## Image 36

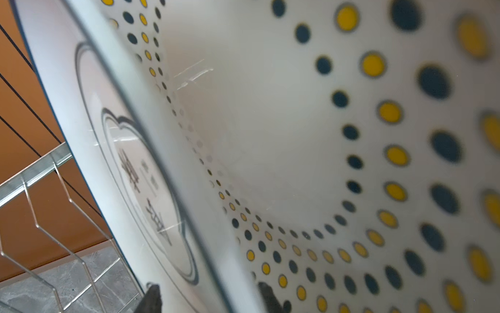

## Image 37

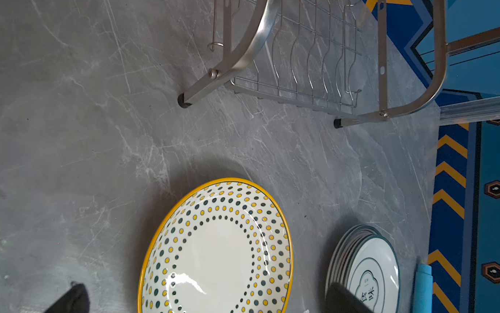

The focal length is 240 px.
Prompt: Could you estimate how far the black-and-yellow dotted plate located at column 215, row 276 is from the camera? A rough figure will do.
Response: The estimated depth of the black-and-yellow dotted plate located at column 215, row 276 from the camera is 29 cm.

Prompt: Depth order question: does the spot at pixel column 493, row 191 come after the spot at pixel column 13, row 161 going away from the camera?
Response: Yes

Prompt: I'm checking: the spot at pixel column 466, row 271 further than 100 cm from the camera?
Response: No

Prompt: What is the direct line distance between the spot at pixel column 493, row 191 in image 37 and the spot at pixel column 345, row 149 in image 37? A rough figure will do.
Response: The distance from the spot at pixel column 493, row 191 in image 37 to the spot at pixel column 345, row 149 in image 37 is 53 cm.

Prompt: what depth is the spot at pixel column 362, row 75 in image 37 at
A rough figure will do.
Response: The spot at pixel column 362, row 75 in image 37 is at a depth of 55 cm.

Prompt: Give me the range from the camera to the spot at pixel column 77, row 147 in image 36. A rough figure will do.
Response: The spot at pixel column 77, row 147 in image 36 has a depth from the camera of 13 cm.

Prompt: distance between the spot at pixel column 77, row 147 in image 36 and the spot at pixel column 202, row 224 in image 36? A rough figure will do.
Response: The Euclidean distance from the spot at pixel column 77, row 147 in image 36 to the spot at pixel column 202, row 224 in image 36 measures 13 cm.

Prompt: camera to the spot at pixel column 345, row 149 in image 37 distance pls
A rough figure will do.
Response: The depth at the spot at pixel column 345, row 149 in image 37 is 50 cm.

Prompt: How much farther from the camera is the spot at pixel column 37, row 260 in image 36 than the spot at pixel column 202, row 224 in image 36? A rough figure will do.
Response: Seen from the camera, the spot at pixel column 37, row 260 in image 36 lies further off than the spot at pixel column 202, row 224 in image 36 by about 40 cm.

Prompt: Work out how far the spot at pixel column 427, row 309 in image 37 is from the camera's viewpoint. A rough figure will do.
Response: The depth at the spot at pixel column 427, row 309 in image 37 is 63 cm.

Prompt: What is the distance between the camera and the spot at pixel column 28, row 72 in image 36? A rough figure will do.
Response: As far as I can tell, the spot at pixel column 28, row 72 in image 36 is 25 cm from the camera.

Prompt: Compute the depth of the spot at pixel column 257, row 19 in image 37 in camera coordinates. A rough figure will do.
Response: The spot at pixel column 257, row 19 in image 37 appears at a camera distance of 18 cm.

